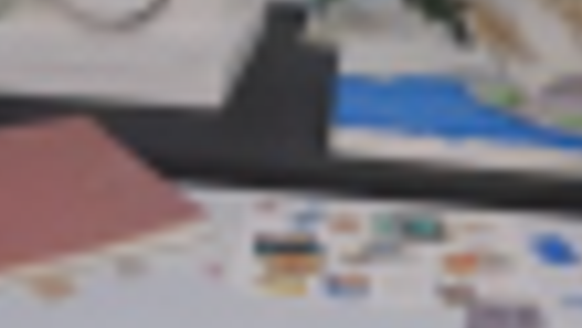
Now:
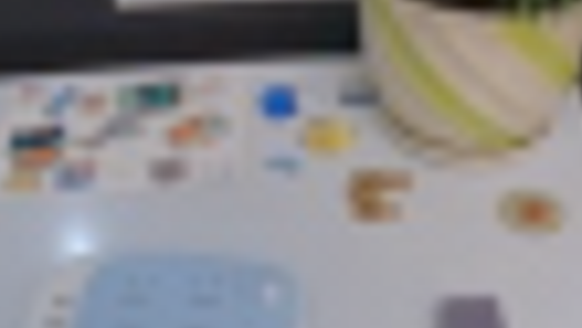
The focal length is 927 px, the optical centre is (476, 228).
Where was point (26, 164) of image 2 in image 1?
[281, 267]
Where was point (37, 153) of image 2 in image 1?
[291, 260]
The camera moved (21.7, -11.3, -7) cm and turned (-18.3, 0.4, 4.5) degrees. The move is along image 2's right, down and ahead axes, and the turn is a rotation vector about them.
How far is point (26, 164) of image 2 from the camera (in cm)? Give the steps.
In image 1: (281, 267)
Lens distortion: too large to triangulate
Depth ~ 68.7 cm
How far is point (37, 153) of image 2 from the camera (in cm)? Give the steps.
In image 1: (291, 260)
Lens distortion: too large to triangulate
Depth ~ 69.8 cm
